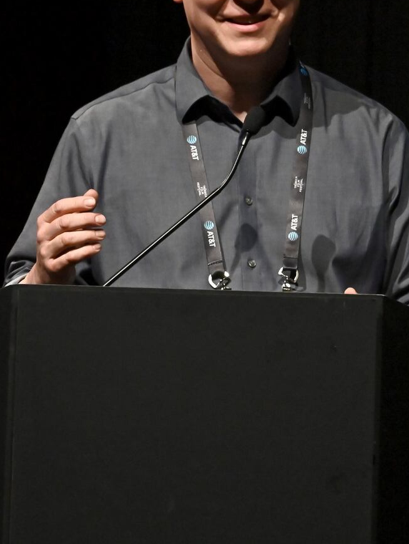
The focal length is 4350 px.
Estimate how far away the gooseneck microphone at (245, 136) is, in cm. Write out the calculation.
Edge pixels: (261, 106), (109, 286)
True span across the view: about 26.6 cm
Span in pixels = sqrt((261 - 109)^2 + (286 - 106)^2) = 236 px
Distance from the camera = focal length * true span / span in pixels = 4350 * 26.6 / 236 = 490.3 cm
